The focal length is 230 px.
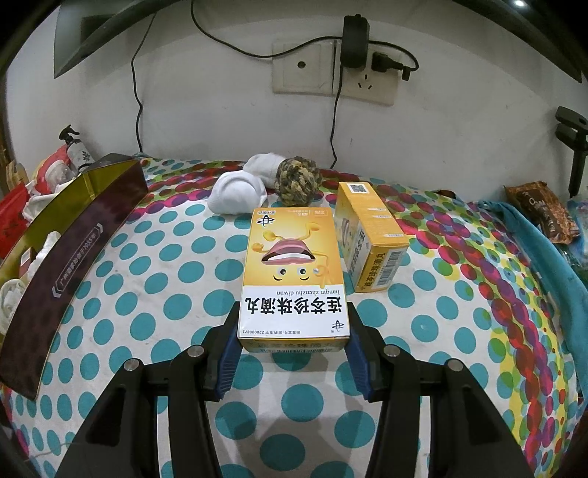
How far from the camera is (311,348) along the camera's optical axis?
10.2 cm

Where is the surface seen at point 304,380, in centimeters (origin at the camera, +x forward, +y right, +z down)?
(12.1, 0.6, 7.9)

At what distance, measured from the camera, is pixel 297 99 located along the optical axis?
0.888 ft

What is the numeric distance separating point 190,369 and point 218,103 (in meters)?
0.366

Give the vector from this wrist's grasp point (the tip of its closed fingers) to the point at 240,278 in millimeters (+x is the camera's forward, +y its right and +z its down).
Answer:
(48, -45, -13)

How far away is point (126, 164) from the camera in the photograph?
9.98 inches

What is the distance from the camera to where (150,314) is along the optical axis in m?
0.147

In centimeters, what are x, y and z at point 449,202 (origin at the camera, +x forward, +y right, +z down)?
(28.6, 24.0, -7.4)

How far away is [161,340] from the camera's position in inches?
5.23

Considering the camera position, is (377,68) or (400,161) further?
(400,161)

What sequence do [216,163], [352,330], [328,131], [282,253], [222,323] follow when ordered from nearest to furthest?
[352,330], [282,253], [222,323], [328,131], [216,163]

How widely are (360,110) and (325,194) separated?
0.443 ft

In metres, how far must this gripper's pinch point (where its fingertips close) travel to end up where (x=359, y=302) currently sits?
0.059

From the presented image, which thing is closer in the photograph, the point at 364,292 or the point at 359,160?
the point at 364,292

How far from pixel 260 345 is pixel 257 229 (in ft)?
0.217

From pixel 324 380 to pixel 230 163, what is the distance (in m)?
0.340

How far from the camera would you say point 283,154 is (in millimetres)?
336

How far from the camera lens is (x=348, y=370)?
12.5 cm

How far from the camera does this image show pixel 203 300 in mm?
161

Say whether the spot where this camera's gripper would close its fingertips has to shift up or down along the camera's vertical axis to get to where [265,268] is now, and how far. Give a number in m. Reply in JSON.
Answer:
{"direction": "up", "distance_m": 0.027}

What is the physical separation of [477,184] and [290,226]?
0.349m

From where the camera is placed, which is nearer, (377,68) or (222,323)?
(222,323)

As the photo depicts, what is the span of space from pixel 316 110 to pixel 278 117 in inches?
2.35

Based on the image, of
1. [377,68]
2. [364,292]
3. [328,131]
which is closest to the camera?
[364,292]

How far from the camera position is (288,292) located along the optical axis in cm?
10.6

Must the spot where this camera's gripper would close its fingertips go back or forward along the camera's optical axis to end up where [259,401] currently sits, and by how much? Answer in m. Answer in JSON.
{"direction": "back", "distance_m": 0.019}

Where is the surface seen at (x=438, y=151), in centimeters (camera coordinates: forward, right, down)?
(26.4, 21.5, -14.6)
